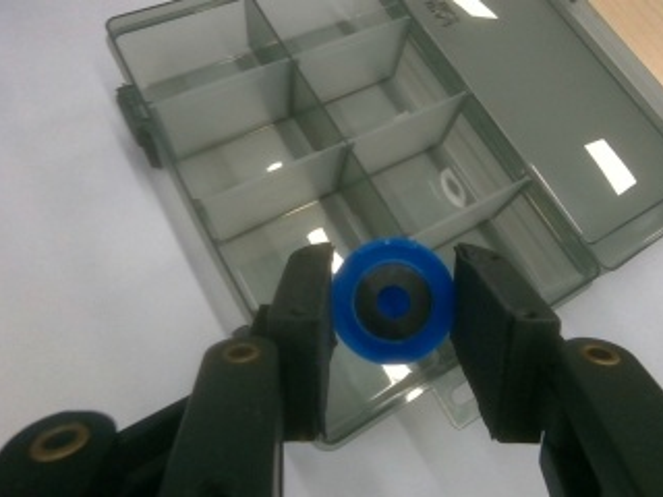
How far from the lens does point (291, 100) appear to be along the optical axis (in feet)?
0.719

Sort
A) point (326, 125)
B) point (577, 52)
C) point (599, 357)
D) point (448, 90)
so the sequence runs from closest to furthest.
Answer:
point (599, 357), point (326, 125), point (448, 90), point (577, 52)

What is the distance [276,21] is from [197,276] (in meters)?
0.141

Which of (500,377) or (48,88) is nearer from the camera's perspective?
(500,377)

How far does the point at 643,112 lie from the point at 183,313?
0.272 meters

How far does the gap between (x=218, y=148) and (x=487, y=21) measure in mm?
179

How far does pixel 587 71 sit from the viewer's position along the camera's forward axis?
0.260 metres

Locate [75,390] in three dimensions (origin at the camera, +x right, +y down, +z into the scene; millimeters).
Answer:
(-100, 56, 180)

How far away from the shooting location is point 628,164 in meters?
0.239

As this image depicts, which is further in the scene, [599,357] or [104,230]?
[104,230]

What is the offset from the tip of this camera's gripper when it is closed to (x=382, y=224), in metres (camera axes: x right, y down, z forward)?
(0.007, -0.016, 0.075)

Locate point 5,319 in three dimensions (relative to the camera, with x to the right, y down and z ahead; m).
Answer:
(-0.132, 0.029, 0.187)

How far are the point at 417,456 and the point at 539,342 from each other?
13.7 centimetres

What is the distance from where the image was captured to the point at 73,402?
179 millimetres

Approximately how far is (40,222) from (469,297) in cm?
19.6

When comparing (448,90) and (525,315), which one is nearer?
(525,315)

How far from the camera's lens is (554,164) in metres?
0.237

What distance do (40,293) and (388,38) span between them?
0.632ft

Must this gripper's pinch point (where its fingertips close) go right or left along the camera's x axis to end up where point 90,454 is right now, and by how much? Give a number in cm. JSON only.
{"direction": "left", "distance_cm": 4.3}

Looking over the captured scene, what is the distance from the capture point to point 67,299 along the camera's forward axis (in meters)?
0.192

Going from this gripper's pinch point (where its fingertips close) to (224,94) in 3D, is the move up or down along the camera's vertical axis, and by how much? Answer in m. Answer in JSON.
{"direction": "up", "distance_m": 0.073}

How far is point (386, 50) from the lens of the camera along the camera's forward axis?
0.224m

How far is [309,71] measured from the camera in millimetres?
209

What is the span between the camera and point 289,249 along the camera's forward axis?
0.209m

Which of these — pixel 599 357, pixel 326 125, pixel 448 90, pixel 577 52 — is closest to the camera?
pixel 599 357

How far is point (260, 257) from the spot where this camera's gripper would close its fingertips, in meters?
0.105

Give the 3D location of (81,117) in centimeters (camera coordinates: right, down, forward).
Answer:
(-12.1, -6.4, 22.3)
